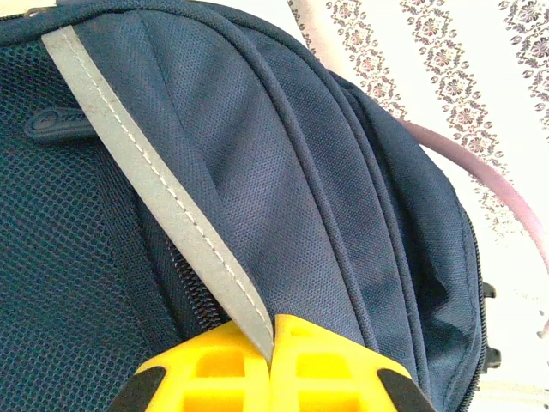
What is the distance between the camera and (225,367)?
0.073 metres

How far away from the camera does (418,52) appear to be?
2.130ft

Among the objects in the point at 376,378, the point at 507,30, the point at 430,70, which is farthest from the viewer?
the point at 430,70

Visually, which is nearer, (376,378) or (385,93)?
(376,378)

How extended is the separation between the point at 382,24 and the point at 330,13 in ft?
0.393

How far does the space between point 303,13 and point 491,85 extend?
42.0cm

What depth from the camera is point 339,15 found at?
712mm

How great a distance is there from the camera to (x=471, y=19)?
22.80 inches

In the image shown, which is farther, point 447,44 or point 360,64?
point 360,64

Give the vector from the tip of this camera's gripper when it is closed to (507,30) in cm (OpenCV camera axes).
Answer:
(39.6, -33.1, 46.2)

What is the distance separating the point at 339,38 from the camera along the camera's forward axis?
0.731 meters

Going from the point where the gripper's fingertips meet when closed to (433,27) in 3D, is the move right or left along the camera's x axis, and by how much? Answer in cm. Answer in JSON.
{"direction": "right", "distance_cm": 30.4}

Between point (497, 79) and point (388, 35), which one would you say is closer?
point (497, 79)

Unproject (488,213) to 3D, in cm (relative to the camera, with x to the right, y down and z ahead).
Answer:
(44.9, 0.9, 68.3)

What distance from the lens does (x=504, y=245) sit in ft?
2.256

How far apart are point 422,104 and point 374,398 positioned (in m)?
0.732

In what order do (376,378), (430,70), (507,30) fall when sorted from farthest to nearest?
(430,70), (507,30), (376,378)

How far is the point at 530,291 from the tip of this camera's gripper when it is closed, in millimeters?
816

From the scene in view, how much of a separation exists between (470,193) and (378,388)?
74.9 cm

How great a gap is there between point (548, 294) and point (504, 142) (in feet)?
1.067

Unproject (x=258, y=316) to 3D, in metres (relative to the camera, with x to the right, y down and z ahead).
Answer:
(-0.002, 0.022, 0.071)

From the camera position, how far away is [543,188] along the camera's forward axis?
610 mm

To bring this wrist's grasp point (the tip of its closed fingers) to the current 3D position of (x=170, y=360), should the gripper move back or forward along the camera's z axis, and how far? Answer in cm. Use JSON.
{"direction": "back", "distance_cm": 2.8}

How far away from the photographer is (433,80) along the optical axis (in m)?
0.651

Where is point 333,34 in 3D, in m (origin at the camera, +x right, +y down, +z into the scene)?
(0.141, -0.381, 0.735)

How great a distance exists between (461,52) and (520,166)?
0.235 meters

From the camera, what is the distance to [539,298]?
0.686m
